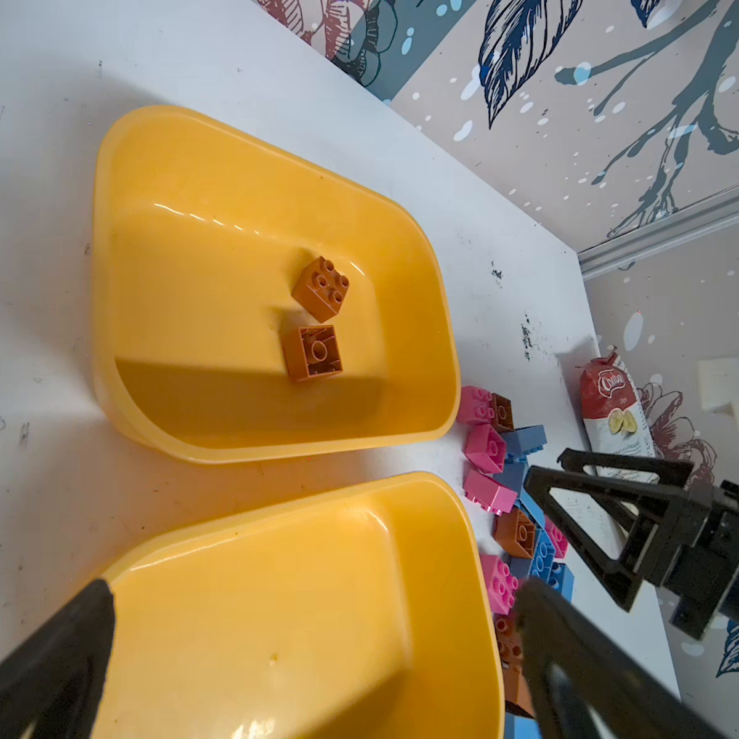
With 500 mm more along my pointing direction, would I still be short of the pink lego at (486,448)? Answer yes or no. no
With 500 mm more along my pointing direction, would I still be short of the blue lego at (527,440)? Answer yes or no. no
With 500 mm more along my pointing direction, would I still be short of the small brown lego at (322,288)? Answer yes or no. no
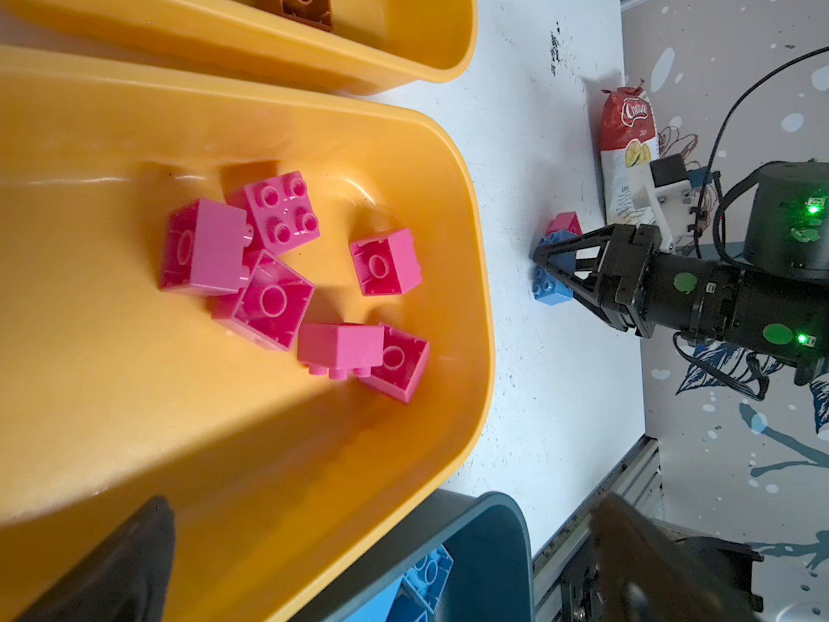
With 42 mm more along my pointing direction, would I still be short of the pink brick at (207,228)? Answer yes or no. yes
